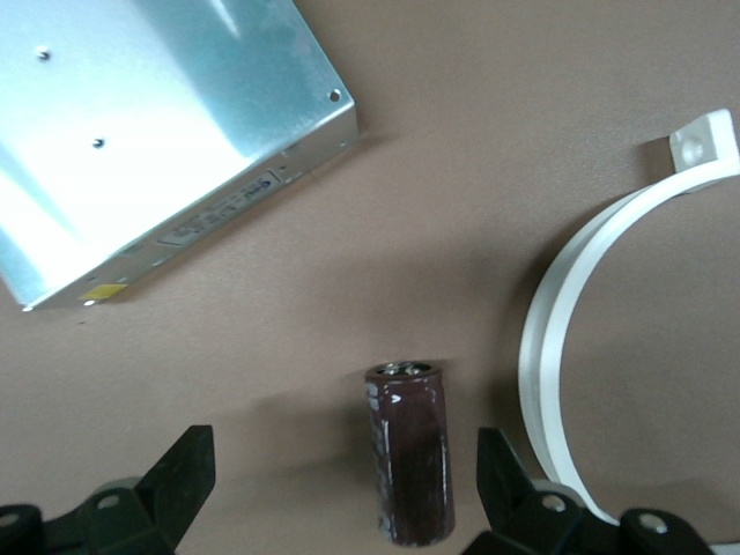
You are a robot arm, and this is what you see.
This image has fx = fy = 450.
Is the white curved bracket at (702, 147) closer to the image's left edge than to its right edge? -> no
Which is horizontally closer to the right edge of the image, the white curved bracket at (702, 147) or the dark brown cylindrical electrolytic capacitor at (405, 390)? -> the white curved bracket
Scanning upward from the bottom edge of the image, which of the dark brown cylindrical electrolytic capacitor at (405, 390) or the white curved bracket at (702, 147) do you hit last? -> the white curved bracket
